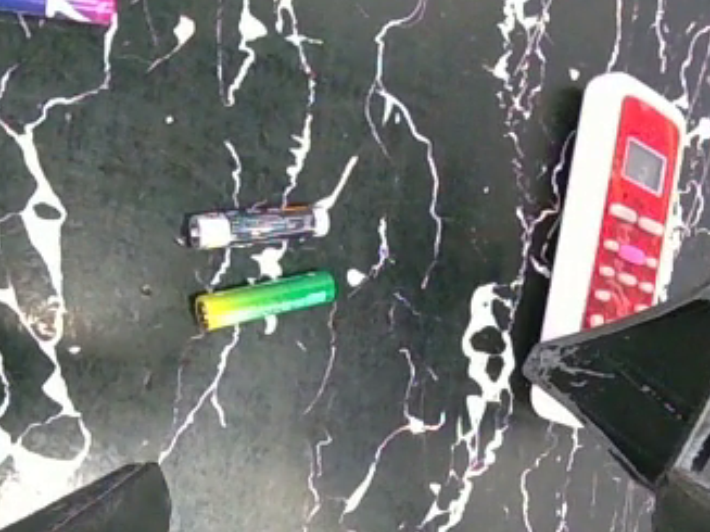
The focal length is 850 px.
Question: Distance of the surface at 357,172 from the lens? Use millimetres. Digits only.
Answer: 285

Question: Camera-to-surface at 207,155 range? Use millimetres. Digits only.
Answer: 259

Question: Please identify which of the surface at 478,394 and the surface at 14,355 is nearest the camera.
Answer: surface at 14,355

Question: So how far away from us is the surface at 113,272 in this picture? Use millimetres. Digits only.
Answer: 244

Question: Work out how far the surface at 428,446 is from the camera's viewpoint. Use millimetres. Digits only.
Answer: 300

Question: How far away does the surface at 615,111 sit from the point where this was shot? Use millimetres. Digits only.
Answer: 319

